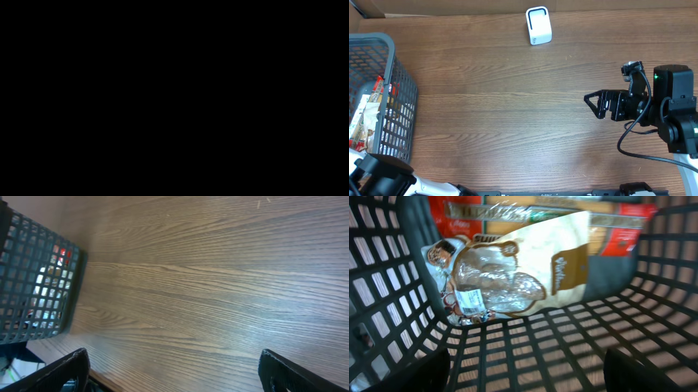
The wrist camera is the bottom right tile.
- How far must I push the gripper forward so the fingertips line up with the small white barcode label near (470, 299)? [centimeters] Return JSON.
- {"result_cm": 16.0}
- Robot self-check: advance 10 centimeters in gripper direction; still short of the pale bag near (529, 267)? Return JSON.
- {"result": true}
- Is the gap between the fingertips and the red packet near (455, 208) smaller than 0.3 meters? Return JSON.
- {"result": true}
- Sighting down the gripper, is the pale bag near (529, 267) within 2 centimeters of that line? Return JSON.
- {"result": true}
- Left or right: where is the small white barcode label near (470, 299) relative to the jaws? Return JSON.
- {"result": "left"}
